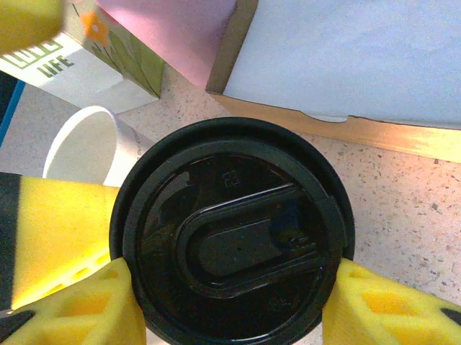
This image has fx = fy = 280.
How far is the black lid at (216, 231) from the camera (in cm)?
9.1
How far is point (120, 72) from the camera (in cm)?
30.0
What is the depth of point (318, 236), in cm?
8.7
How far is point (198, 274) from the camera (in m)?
0.088
